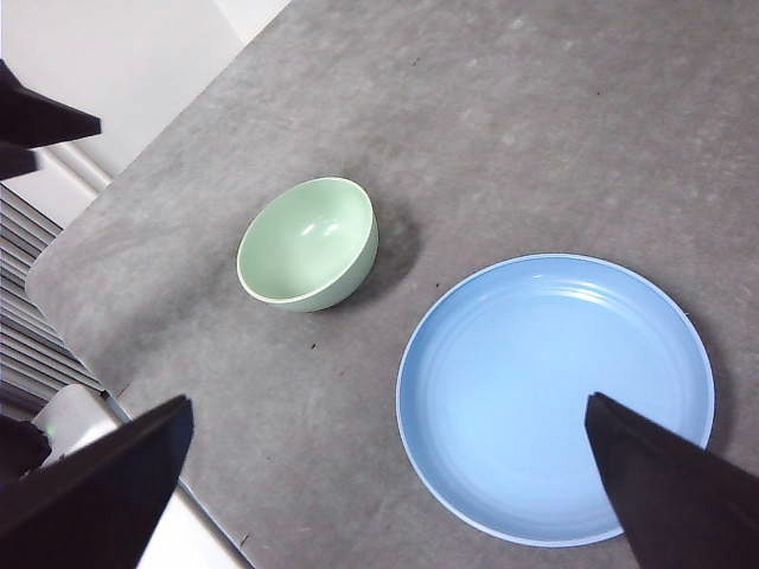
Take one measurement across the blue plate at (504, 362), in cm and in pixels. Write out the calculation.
Real size ≈ 19.6 cm
Opposite edges: (443, 504), (655, 287)
Apparent size = √((655 - 443)² + (504 - 287)²) = 303 px
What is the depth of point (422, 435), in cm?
37.0
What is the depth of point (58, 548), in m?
0.081
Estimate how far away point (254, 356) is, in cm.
48.8
